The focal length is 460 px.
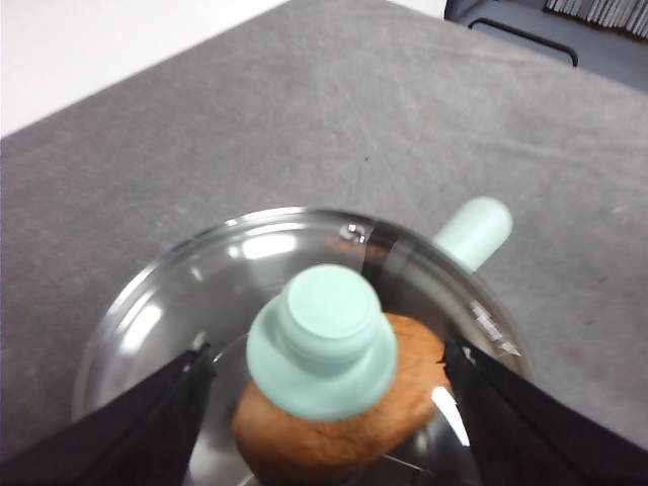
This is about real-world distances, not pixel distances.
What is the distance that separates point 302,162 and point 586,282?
0.282 metres

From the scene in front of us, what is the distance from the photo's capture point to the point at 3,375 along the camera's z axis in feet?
0.967

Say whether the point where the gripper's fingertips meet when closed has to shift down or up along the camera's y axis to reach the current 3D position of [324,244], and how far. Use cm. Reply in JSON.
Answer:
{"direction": "up", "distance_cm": 2.9}

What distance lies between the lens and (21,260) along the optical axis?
1.156ft

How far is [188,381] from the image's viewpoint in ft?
0.342

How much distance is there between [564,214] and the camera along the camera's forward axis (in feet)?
1.483

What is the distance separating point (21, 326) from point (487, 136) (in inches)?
18.82

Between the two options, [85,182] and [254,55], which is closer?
[85,182]

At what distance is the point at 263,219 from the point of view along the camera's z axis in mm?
217

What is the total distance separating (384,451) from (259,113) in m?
0.418

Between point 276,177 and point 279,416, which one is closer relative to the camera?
point 279,416

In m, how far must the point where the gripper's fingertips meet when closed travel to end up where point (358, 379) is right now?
0.022

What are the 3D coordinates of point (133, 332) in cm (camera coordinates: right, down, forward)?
(-7.5, 3.4, 17.6)

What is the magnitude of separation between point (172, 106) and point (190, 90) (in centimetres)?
3.8

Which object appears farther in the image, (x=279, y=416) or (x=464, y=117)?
(x=464, y=117)

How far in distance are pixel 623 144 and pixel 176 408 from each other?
0.601 metres

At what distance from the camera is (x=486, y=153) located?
50.5cm

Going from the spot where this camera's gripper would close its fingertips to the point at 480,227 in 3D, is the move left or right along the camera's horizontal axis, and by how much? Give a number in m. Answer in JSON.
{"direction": "right", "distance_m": 0.082}

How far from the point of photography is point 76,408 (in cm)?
14.8

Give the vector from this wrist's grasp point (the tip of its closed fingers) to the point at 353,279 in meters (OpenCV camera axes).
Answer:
(0.006, -0.019, 0.016)

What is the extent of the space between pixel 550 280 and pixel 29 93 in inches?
20.24

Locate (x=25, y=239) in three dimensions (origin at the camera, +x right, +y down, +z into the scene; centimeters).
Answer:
(-24.2, -0.3, 36.6)

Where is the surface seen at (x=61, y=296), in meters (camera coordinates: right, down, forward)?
(-0.196, 0.038, 0.336)

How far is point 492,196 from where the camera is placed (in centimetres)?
45.9

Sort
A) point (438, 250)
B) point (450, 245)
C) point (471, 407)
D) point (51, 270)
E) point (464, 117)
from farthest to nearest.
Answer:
point (464, 117) > point (51, 270) > point (450, 245) > point (438, 250) > point (471, 407)

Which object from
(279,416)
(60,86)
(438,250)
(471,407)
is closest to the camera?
(471,407)

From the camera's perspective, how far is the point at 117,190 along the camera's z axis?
1.348 feet
